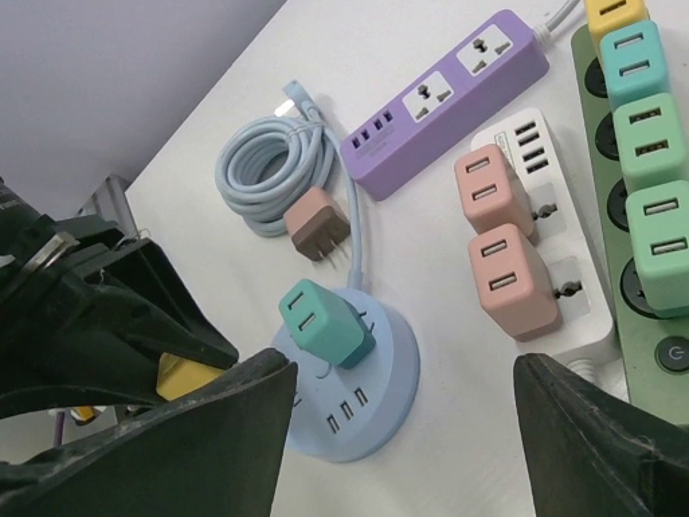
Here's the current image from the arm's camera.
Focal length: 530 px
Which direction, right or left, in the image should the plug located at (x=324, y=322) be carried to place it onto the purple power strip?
right

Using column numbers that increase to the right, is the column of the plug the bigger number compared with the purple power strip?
no

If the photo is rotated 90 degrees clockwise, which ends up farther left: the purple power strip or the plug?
the plug

